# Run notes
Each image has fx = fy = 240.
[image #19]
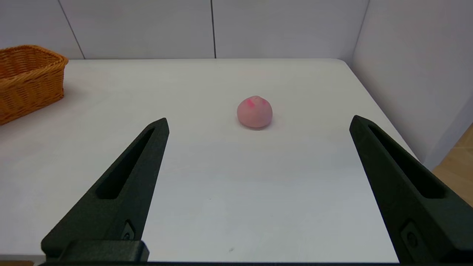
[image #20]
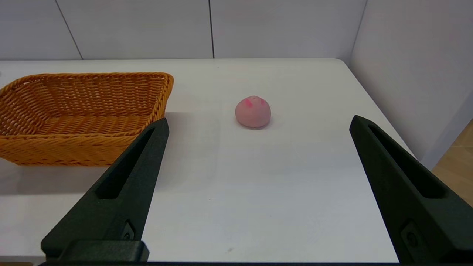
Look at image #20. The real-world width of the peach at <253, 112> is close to 2.4in.
